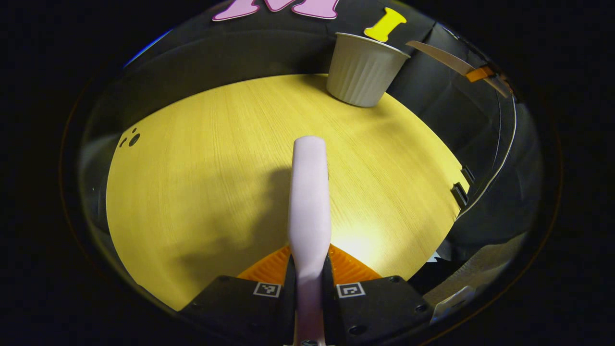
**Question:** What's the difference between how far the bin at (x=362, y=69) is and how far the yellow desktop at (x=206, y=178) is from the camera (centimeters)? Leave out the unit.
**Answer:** 6.7

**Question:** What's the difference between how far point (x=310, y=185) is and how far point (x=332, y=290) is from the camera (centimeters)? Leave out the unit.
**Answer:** 6.0

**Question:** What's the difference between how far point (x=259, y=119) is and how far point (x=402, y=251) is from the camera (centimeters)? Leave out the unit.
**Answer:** 9.0

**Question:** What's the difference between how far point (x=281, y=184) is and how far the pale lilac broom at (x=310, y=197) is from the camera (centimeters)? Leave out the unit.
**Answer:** 11.1

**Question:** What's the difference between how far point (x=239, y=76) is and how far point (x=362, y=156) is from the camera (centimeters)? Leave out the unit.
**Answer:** 4.4

